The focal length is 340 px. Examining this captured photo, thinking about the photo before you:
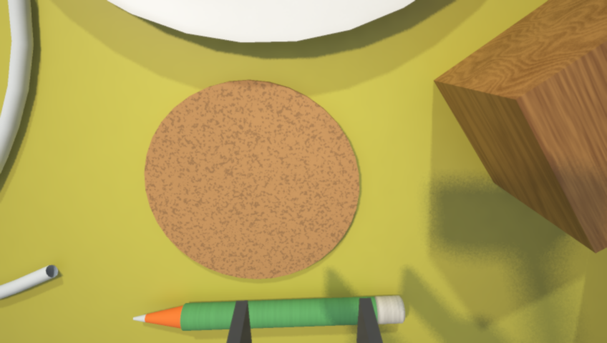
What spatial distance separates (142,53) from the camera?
0.474 feet

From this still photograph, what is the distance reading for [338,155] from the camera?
0.16 meters

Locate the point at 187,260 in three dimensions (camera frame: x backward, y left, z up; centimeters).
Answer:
(-18.0, 6.2, -4.8)

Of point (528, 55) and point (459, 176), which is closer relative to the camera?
point (528, 55)

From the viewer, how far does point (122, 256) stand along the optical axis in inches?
7.05

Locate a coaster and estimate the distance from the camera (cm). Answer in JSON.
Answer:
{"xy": [252, 179], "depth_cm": 16.0}

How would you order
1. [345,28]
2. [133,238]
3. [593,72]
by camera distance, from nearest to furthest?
1. [593,72]
2. [345,28]
3. [133,238]

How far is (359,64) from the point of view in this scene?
146 mm

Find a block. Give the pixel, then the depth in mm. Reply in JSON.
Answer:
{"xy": [542, 113], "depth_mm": 93}

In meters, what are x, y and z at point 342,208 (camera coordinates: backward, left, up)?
(-0.165, -0.019, -0.018)

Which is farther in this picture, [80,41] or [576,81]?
[80,41]

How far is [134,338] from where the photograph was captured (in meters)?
0.20

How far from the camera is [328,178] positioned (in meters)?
0.16

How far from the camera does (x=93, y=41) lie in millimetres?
143

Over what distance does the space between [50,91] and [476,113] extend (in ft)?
0.59

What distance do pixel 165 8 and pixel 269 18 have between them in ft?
0.13

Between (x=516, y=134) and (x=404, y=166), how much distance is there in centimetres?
6.0

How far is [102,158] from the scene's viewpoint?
0.526ft

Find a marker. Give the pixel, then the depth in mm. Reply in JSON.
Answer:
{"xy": [278, 313], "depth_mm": 177}

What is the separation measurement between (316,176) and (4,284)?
17.9 centimetres
